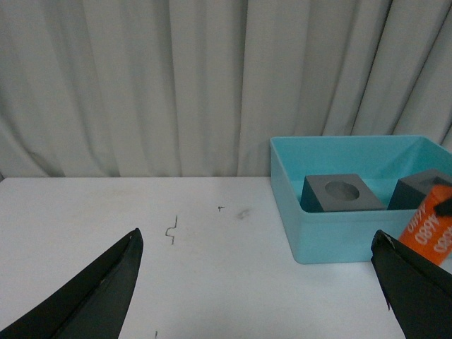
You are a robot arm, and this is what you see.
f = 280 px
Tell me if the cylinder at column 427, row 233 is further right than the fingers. yes
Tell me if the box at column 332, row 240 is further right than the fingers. yes
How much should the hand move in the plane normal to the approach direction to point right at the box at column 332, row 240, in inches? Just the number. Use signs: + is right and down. 5.4, 7.9
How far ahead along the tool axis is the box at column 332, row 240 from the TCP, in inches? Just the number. 8.2
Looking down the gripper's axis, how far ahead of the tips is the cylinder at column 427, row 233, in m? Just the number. 0.137
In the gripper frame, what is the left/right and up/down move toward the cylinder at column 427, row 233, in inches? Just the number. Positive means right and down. 7.7, 4.9
